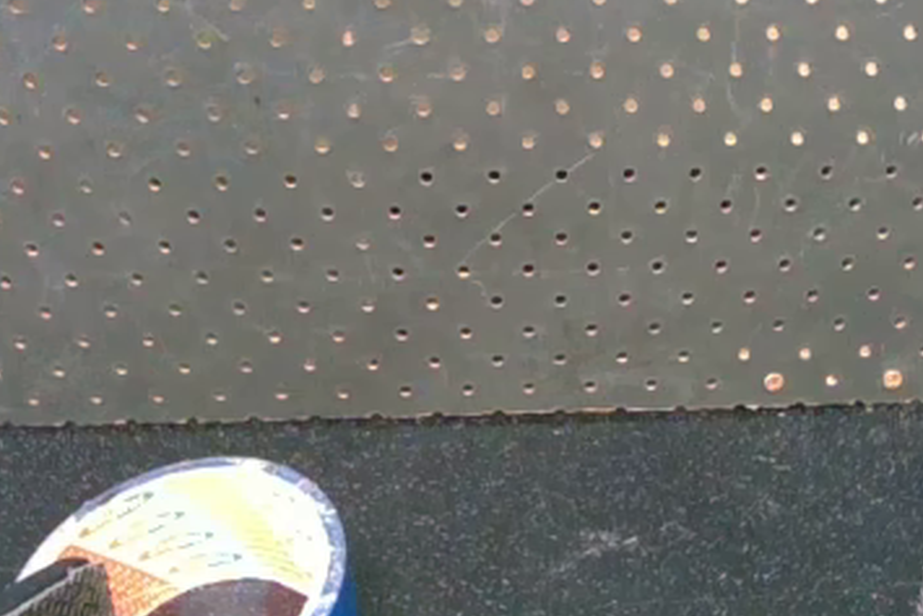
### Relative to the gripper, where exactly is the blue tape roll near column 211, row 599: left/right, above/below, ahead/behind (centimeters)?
10.5 centimeters left, 14.6 centimeters down and 12.9 centimeters forward

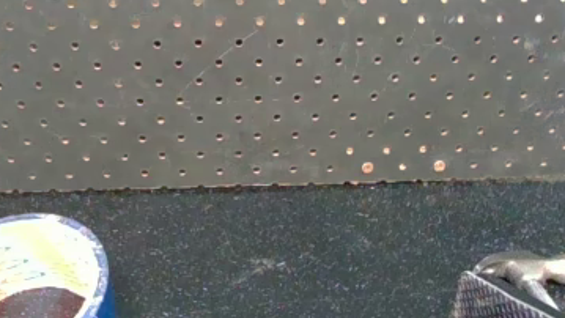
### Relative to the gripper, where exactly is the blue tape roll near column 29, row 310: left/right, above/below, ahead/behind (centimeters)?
10.1 centimeters left, 14.6 centimeters down and 12.1 centimeters forward

